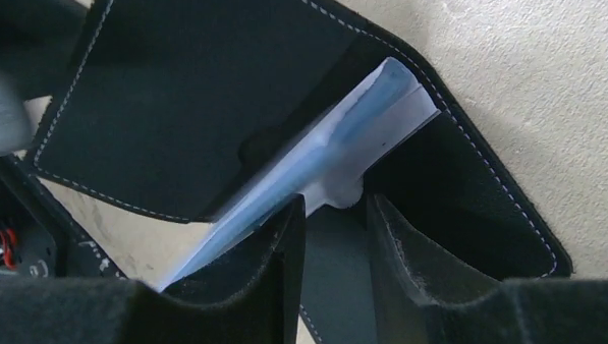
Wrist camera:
distance camera point (120, 186)
I need it in centimetres. Roughly is fine.
15

Point (127, 207) closer than point (479, 7)? (Y/N)
N

what is distance between point (127, 207) and point (468, 162)
I need it in centimetres. Roughly is fine.
11

What's the z-distance of point (510, 148) from the camera (centimetres)? Roughly is fine.
12

